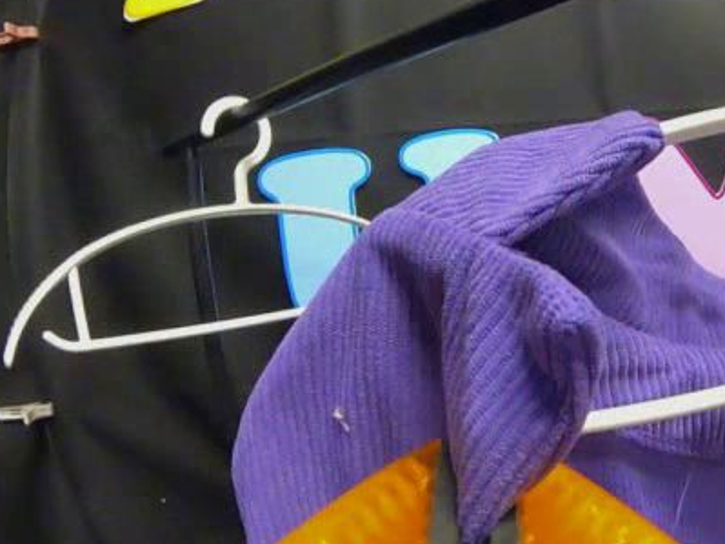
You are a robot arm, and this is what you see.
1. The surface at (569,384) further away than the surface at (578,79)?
nope
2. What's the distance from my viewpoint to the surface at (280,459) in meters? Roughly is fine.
0.16 m.
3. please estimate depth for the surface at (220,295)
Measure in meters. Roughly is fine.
Depth: 0.82 m.
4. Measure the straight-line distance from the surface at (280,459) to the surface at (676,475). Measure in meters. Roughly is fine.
It's about 0.13 m.
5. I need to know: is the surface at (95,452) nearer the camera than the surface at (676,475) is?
nope
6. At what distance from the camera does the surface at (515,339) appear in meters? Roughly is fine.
0.12 m.
